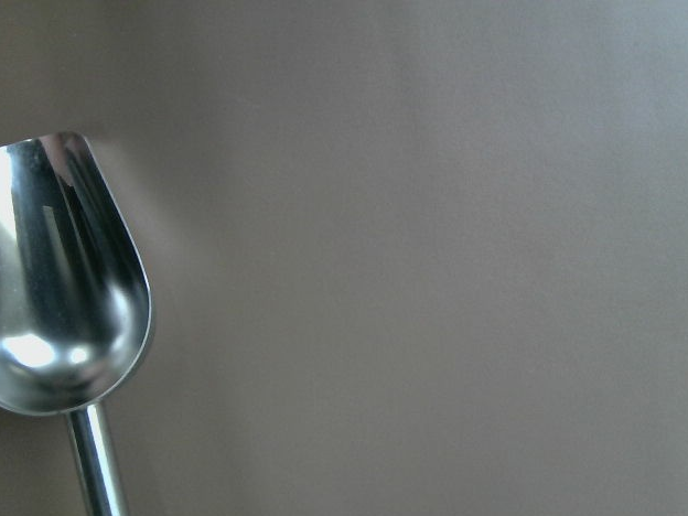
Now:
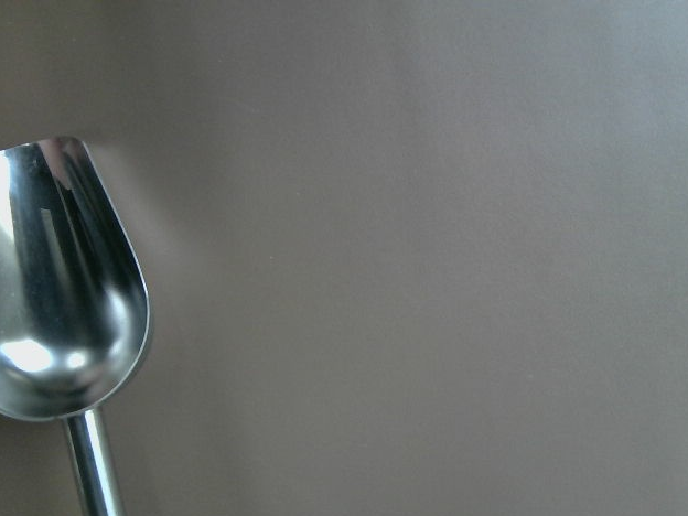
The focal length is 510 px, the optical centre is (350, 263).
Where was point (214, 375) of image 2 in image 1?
[216, 370]
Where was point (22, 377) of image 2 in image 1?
[24, 372]
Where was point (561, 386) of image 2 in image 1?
[562, 380]
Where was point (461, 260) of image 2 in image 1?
[461, 255]
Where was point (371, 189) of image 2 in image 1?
[371, 184]
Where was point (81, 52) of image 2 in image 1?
[81, 48]
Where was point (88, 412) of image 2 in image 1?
[91, 407]
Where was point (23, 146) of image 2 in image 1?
[25, 141]
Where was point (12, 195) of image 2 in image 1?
[14, 192]
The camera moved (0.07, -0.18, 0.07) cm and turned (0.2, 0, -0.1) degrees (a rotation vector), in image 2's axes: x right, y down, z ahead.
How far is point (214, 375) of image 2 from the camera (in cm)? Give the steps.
Match in image 1: (216, 370)
Lens distortion: small
With the camera's turn undone = (216, 370) rotated by (-0.2, 0, 0.1) degrees = (216, 372)
Parallax in y = 372 - 375 = -3 px, too small to triangulate
Estimated depth ≈ 29.2 cm
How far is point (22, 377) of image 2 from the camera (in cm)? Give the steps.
Match in image 1: (24, 372)
Lens distortion: small
With the camera's turn undone = (24, 372) rotated by (-0.2, 0, 0.1) degrees = (24, 373)
Parallax in y = 373 - 377 = -4 px, too small to triangulate
Estimated depth ≈ 24.9 cm
